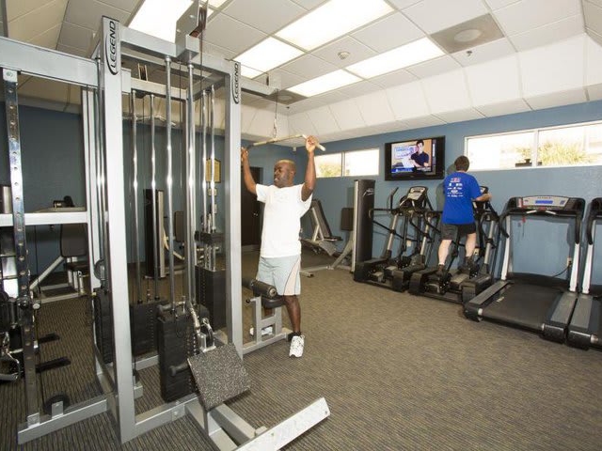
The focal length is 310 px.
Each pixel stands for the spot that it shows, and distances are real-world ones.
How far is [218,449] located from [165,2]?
361 centimetres

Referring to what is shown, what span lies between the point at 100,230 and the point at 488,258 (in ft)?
15.1

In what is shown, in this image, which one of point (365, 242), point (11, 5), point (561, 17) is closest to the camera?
point (11, 5)

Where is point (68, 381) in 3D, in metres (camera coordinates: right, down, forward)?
(-1.69, 1.13, 2.27)

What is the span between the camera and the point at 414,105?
4909 mm

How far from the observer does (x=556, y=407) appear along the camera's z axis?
6.44 feet

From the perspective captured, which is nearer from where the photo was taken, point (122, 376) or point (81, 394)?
point (122, 376)

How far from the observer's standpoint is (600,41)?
10.5 ft

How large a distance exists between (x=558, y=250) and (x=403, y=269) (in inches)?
84.5

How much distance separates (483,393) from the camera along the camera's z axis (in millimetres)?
2117

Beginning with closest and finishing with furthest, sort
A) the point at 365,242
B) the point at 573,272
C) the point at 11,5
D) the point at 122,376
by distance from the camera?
the point at 122,376, the point at 11,5, the point at 573,272, the point at 365,242

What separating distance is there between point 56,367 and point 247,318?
1636 millimetres

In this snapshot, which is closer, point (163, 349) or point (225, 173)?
point (163, 349)

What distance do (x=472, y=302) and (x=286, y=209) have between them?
7.81ft

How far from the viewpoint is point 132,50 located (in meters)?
1.80

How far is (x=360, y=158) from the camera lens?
6.94 metres

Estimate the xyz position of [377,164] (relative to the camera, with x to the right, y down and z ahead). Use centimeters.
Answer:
(161, -128, 650)

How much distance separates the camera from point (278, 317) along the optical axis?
2871 millimetres

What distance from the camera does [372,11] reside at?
10.1ft

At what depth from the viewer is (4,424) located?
183cm

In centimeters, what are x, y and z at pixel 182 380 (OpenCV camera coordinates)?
(-67, 88, 177)

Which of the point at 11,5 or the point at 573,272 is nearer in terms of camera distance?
the point at 11,5

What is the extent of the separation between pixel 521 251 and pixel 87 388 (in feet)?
17.9
